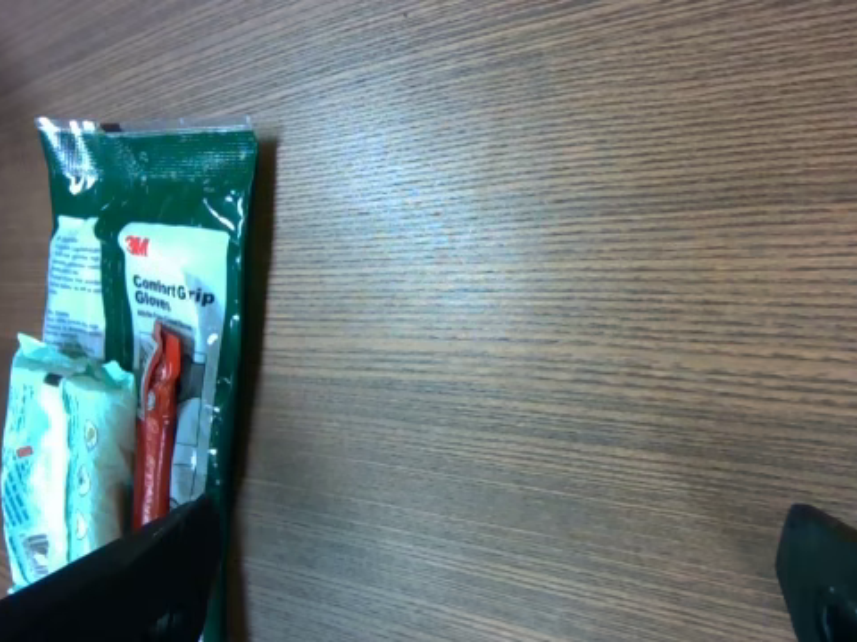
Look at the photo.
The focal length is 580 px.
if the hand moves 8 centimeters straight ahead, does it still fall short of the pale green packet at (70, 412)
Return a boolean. true
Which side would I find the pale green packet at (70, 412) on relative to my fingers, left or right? left
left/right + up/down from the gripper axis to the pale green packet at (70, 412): 17.8 centimeters left, 6.2 centimeters down
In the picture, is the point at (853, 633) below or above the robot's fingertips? below
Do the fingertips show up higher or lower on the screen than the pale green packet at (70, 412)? lower
